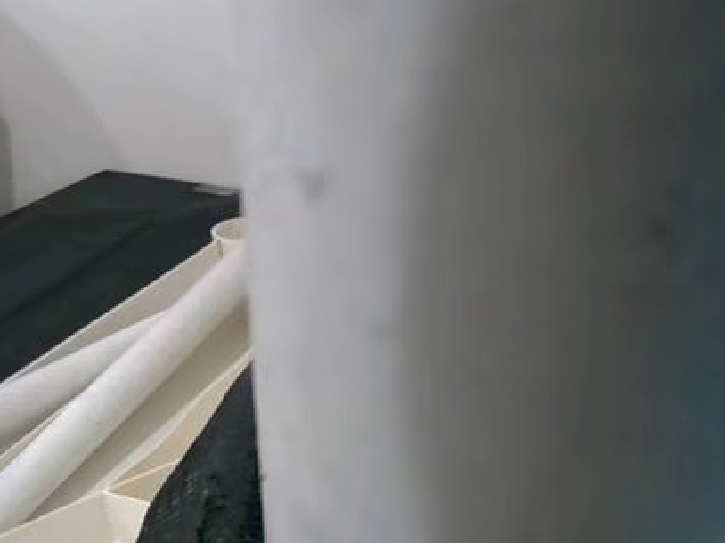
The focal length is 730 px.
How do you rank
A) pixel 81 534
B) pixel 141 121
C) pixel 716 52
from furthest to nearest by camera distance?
pixel 141 121
pixel 81 534
pixel 716 52

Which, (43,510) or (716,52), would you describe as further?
(43,510)

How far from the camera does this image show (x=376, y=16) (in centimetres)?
5.1

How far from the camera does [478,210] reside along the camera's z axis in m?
0.050

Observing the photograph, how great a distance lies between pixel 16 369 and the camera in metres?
0.606

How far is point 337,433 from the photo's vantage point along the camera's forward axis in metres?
0.062

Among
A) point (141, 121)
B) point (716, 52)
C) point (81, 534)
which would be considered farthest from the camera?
point (141, 121)

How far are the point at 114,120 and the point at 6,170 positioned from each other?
15.0cm

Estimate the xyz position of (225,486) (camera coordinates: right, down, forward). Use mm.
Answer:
(-13, 21, 72)

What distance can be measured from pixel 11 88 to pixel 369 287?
0.937 m

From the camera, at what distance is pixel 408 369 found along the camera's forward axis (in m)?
0.056

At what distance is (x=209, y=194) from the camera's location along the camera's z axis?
2.789 ft

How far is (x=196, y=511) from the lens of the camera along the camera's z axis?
0.071 meters

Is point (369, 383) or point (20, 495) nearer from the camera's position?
point (369, 383)

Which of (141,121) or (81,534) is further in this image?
(141,121)

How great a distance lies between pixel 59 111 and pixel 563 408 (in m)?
0.912

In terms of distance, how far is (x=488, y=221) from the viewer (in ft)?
0.163

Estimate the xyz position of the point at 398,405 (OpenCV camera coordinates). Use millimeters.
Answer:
(3, 11, 58)

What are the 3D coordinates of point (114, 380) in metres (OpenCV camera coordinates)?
(-0.157, 0.069, 0.466)

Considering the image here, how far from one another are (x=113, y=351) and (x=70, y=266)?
1.035ft

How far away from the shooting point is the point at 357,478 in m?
0.062
